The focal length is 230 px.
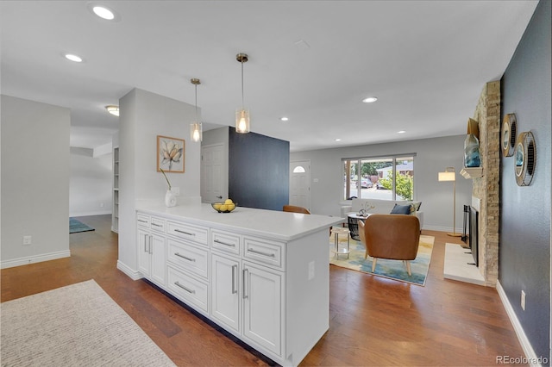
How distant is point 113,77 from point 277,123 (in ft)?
9.25

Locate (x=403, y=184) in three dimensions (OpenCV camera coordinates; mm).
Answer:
(3684, 37, 6750)

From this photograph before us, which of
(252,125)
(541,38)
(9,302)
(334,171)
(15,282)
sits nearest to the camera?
(541,38)

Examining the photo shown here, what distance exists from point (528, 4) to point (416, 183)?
5530mm

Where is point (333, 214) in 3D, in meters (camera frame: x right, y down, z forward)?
(1.97, 1.08, 8.02)

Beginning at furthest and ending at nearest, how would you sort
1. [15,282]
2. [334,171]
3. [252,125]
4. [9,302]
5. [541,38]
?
1. [334,171]
2. [252,125]
3. [15,282]
4. [9,302]
5. [541,38]

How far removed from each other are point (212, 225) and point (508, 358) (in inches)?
95.0

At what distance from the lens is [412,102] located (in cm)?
347

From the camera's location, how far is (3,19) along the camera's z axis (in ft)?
5.77

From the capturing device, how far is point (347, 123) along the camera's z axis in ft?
15.4

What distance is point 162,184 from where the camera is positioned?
3.27 metres

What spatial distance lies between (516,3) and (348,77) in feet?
4.55

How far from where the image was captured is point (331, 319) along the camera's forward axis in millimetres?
2168

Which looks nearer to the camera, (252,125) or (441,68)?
(441,68)

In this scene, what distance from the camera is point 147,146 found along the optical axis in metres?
3.11

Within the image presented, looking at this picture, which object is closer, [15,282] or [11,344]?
[11,344]

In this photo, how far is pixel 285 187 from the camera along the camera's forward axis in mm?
6801

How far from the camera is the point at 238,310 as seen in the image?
175 centimetres

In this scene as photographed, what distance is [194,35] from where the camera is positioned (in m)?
1.94

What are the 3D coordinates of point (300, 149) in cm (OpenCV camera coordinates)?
(89, -123, 841)

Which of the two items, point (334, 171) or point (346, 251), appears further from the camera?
point (334, 171)

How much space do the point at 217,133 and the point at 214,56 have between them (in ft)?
10.2

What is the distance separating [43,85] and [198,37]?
8.26 feet
